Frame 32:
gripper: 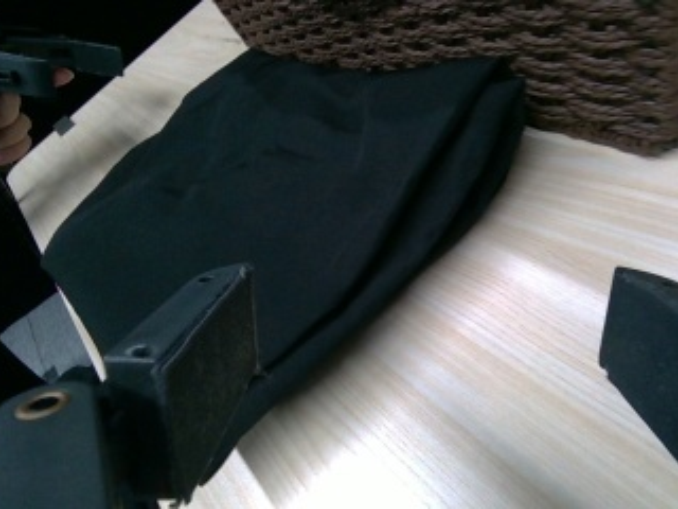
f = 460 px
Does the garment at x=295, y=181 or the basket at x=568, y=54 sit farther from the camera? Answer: The garment
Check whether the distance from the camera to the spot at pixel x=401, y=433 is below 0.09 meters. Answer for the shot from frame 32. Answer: No
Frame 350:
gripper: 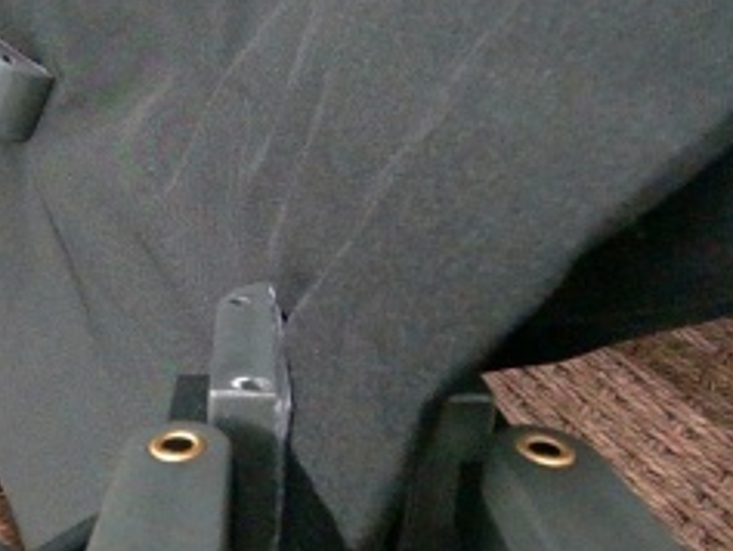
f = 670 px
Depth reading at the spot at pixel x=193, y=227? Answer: About 0.161 meters
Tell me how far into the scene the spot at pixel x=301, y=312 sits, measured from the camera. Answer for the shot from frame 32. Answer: About 0.181 meters
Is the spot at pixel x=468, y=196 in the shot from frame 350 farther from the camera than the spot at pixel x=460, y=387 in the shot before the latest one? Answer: No
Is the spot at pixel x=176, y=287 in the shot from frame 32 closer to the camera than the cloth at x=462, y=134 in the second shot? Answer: No
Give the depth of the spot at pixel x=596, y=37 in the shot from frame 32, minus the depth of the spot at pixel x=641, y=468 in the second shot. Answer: -0.122 meters
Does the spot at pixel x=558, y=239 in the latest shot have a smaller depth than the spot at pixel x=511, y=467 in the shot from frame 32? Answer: Yes
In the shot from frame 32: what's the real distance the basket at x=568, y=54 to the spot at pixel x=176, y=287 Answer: About 0.195 meters
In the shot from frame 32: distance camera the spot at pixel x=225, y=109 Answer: About 0.322 meters
